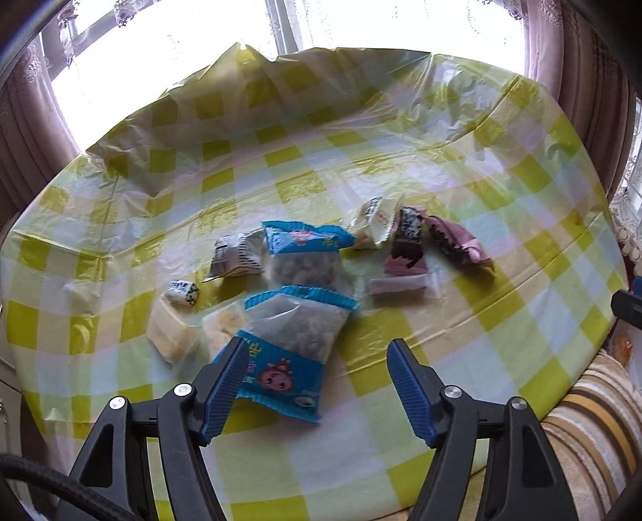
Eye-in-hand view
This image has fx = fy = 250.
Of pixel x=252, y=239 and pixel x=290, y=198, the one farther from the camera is pixel x=290, y=198.
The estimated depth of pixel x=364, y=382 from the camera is 0.157 m.
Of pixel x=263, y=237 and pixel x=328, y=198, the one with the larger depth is pixel x=328, y=198.
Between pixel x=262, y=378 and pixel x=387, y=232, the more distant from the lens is pixel x=387, y=232.
